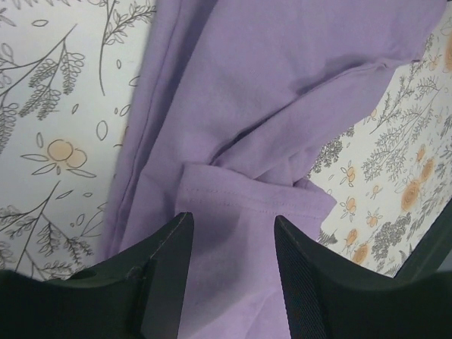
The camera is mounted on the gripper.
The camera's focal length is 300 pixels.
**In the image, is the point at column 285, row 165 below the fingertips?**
nope

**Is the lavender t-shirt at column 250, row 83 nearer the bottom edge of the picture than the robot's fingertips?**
nope

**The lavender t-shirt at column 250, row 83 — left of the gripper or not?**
nope

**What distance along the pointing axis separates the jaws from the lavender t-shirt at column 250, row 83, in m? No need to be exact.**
0.07 m

